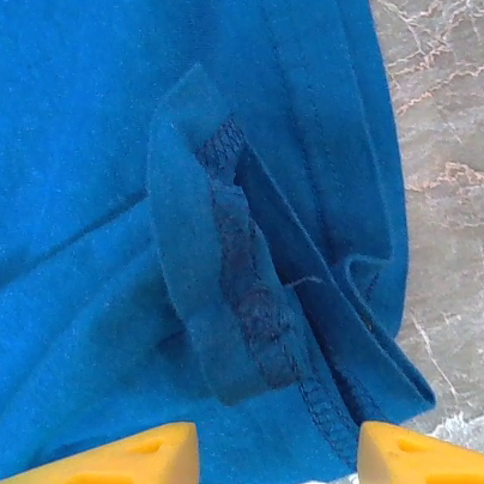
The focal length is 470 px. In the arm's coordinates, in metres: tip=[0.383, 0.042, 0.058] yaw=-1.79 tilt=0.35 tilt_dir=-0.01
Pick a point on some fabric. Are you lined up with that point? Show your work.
Fabric: at (73, 103)
Where the gripper would land: (285, 396)
Gap right in the picture ≈ -0.059 m
Gap up in the picture ≈ 0.076 m
Picture right, in the arm's axes = (cos(yaw), sin(yaw)) = (cos(-1.79), sin(-1.79)) = (-0.217, -0.976)
Picture up, in the arm's axes = (-sin(yaw), cos(yaw)) = (0.976, -0.217)
Move = gap right · picture right + gap up · picture up = -0.059 · (-0.217, -0.976) + 0.076 · (0.976, -0.217) = (0.087, 0.041) m
New position = tip + move = (0.383, 0.042) + (0.087, 0.041) = (0.470, 0.083) m
Length of the move = √(0.087² + 0.041²) = 0.096 m
Lined up (within 0.02 m)? 0.096 ≥ 0.02, so no
